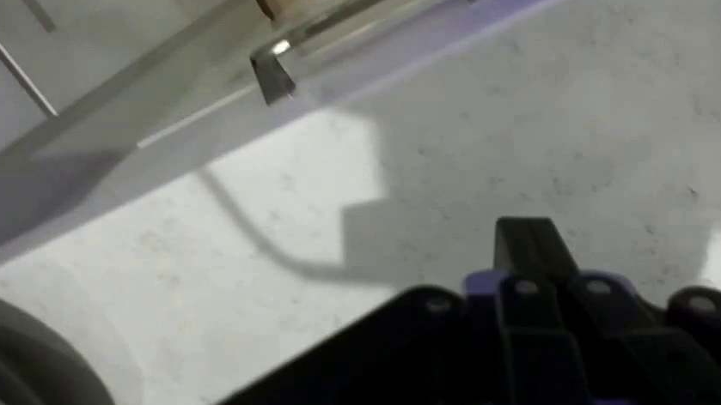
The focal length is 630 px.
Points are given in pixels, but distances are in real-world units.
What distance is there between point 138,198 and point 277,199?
5.2 cm

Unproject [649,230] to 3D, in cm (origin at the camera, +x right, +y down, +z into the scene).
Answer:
(10.6, 1.0, 22.4)

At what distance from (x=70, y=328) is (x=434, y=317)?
21.4 cm

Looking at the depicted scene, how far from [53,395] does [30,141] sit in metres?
0.255

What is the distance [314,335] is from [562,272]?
15.0cm

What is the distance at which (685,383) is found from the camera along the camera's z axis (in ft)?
0.289

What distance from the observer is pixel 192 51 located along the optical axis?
0.770 meters

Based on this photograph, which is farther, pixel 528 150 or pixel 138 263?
pixel 138 263

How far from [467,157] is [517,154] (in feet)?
0.058

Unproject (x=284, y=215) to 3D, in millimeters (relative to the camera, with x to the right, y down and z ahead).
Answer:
(-28, 5, 238)

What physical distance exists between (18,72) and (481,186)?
1.364 feet

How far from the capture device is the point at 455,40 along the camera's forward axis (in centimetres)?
20.0

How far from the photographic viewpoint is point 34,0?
541mm

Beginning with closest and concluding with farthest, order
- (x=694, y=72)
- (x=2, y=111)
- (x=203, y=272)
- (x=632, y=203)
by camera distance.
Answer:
(x=694, y=72) → (x=632, y=203) → (x=203, y=272) → (x=2, y=111)

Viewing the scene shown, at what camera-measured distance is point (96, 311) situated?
0.271 metres

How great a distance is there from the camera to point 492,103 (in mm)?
207

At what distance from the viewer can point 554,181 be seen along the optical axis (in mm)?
219

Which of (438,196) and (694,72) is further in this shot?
(438,196)

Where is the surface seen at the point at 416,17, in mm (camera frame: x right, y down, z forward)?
(32, -104, 352)

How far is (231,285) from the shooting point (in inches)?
10.09

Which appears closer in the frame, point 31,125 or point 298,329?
point 298,329

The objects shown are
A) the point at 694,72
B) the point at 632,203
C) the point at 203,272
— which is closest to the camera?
the point at 694,72

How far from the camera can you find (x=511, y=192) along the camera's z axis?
0.223m
